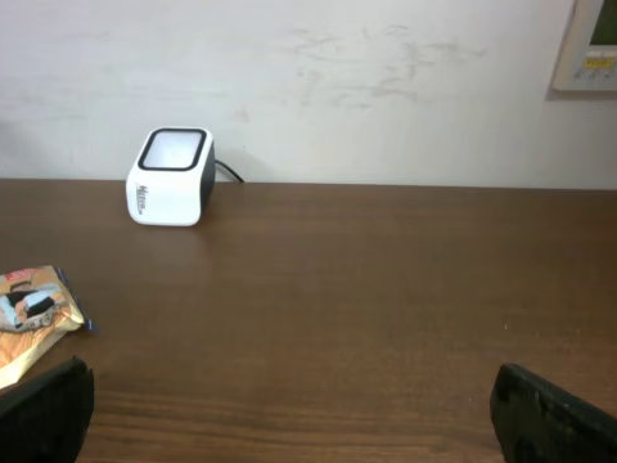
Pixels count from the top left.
is the spot at [359, 131] closer than 80 centimetres to the camera Yes
Checking: how far is the spot at [100, 25] from my camera right now? Tell me briefly. It's roughly 52.8 centimetres from the lens.
From where the camera stands, is the spot at [100, 232] or the spot at [278, 403] closer? Tell me briefly. The spot at [278, 403] is closer to the camera.
If you stretched a string from the spot at [278, 403] straight to the spot at [359, 131], how long would it be? Tell me briefly. The distance is about 42.2 centimetres.
Distance of the spot at [402, 247] from the lens? Tell me briefly. Around 47.8 centimetres.
Where along the depth axis is the spot at [287, 44], counting from the camera? Tell me briefly. About 54.6 centimetres.
Give me the depth of the spot at [477, 333]. Tell me briefly. 35.9 centimetres, roughly.
